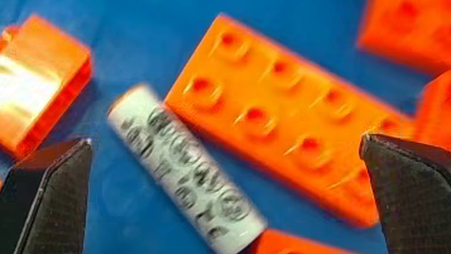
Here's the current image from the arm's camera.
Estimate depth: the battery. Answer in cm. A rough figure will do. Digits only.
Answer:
12
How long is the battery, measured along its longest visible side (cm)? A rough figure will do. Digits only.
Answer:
5
